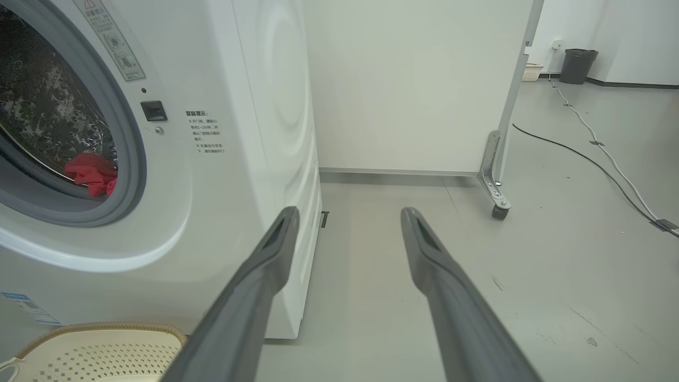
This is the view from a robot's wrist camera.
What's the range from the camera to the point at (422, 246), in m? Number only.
0.084
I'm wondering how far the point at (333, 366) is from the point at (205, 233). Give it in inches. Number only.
13.2
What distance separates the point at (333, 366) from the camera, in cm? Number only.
46.2
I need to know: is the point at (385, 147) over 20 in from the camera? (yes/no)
yes
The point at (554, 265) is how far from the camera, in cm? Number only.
63.5
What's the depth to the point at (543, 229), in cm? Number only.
74.4
